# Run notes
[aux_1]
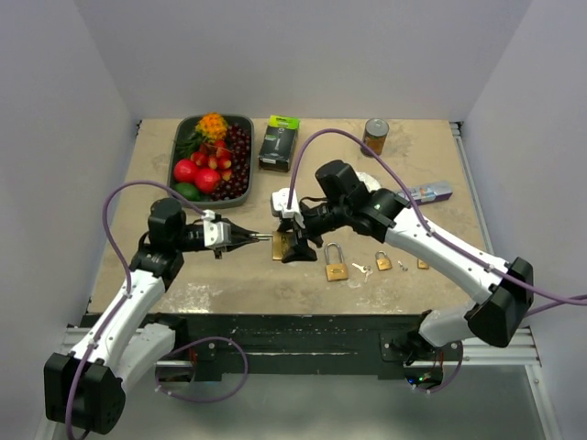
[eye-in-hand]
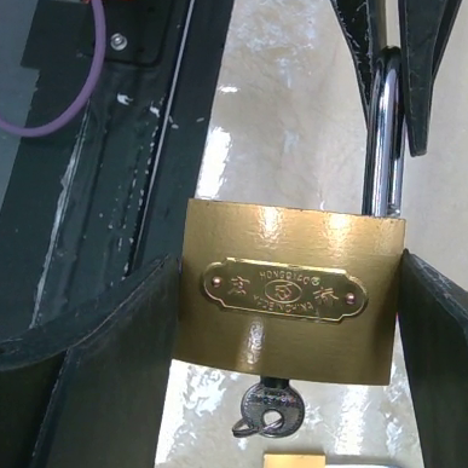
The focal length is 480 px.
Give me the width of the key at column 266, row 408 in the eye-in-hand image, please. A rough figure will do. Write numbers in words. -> nineteen millimetres
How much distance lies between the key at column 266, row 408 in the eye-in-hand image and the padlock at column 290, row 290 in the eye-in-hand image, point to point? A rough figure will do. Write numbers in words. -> thirty-eight millimetres
